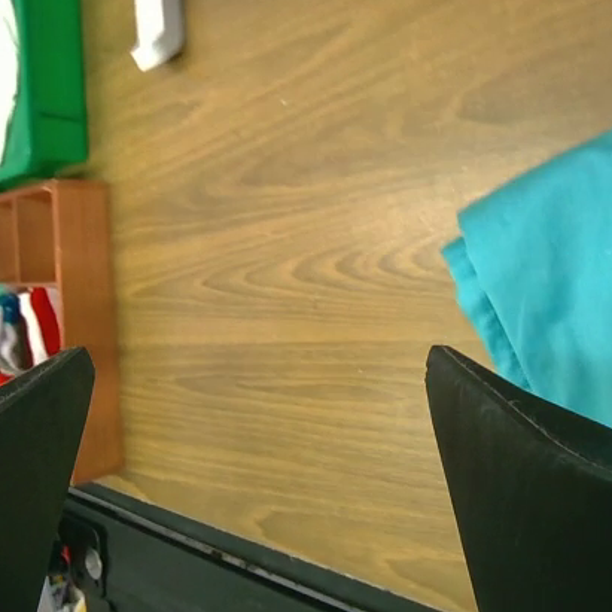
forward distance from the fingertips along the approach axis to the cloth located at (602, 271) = 61 mm
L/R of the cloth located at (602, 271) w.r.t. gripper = right
